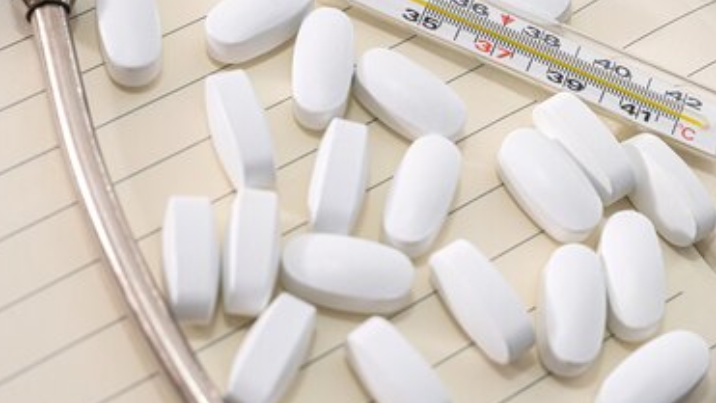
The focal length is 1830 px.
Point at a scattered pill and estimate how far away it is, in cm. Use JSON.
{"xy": [400, 380], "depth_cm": 24.4}
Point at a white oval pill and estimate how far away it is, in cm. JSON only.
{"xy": [632, 276], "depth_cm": 26.0}
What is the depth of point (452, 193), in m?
0.26
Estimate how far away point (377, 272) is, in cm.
25.1
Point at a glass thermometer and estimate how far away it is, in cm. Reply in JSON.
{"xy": [512, 37], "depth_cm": 27.8}
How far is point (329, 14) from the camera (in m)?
0.27
